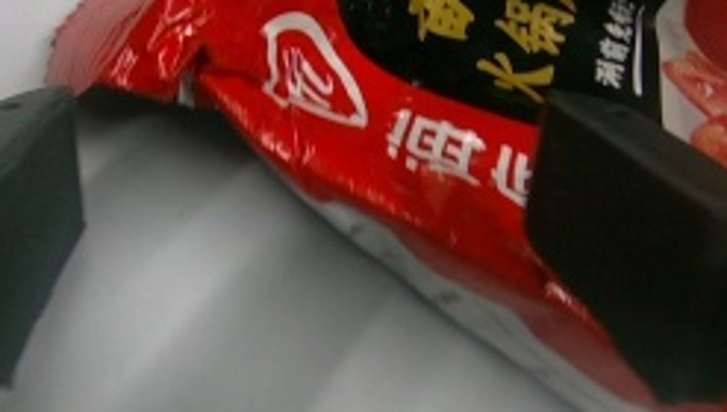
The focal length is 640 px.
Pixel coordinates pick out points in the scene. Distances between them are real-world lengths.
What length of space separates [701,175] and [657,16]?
0.399 feet

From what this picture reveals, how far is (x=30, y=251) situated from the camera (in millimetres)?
68

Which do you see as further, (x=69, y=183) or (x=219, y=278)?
(x=219, y=278)

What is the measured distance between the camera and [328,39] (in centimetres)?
12.0

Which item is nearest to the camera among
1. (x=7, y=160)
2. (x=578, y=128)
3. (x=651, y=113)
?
(x=7, y=160)

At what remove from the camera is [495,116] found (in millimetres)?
131

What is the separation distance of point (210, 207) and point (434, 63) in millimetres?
58

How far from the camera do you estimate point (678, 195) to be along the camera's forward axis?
7.5 cm

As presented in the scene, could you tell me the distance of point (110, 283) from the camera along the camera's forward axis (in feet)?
0.34

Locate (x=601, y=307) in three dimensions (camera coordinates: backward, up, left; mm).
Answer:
(-88, -13, -30)

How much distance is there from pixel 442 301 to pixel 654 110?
7.4cm

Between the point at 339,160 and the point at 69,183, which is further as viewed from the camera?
the point at 339,160

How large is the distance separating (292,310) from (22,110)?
2.46 inches

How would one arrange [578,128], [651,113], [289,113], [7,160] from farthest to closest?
1. [651,113]
2. [289,113]
3. [578,128]
4. [7,160]

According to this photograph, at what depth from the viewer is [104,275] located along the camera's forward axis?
0.339 ft

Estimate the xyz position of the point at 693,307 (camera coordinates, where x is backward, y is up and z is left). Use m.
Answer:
(-0.074, -0.010, -0.034)

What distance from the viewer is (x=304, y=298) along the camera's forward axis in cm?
12.1

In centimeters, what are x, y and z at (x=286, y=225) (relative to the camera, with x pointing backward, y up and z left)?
(-12.5, -0.4, 1.5)

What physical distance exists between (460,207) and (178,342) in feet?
0.18

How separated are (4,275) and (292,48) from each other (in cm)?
6.7

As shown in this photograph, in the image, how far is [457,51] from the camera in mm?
146

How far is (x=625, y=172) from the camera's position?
8.2cm

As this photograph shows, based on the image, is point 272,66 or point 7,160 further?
point 272,66
